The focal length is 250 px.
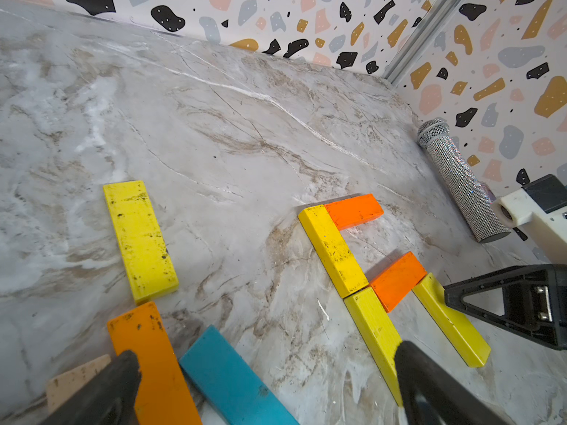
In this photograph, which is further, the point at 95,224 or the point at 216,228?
the point at 216,228

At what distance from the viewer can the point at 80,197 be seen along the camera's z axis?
177 mm

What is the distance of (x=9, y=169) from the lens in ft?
0.534

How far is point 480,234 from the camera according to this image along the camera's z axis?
1.340 feet

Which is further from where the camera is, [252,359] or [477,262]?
[477,262]

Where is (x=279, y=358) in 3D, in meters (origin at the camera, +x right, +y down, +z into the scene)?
(-0.004, 0.105, 0.185)

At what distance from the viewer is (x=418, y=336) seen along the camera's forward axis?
0.853ft

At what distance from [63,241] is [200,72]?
263mm

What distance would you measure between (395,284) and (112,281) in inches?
10.02

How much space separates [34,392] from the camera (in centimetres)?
11.5

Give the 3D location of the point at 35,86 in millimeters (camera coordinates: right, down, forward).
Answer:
(-227, -108, 206)

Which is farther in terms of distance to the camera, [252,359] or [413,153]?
[413,153]

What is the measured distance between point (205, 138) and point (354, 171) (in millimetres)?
215

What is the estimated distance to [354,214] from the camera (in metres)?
0.293

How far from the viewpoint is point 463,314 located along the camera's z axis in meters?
0.286

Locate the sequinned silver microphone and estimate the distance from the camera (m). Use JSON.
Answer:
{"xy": [462, 183], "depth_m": 0.435}

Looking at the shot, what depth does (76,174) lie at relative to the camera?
18.4 cm

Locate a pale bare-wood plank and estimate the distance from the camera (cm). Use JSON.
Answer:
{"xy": [74, 381], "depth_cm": 11.5}

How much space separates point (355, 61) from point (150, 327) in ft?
2.182
